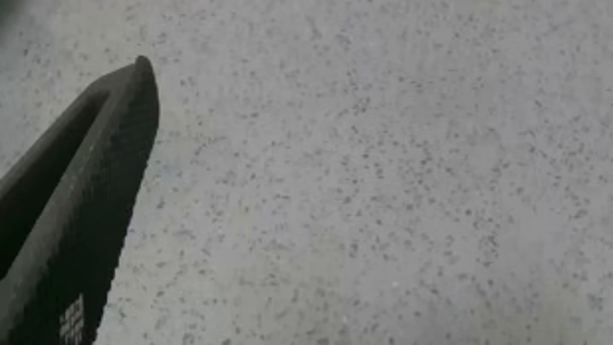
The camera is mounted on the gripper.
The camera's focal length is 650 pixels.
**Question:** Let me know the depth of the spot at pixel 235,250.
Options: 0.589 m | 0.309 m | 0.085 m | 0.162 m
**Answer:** 0.309 m

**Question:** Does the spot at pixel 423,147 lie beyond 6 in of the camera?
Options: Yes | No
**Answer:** Yes

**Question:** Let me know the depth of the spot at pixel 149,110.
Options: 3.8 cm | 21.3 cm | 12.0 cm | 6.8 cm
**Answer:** 12.0 cm

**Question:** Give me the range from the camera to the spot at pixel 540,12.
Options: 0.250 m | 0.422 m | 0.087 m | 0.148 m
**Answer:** 0.422 m

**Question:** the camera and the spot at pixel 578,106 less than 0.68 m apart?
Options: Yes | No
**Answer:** Yes

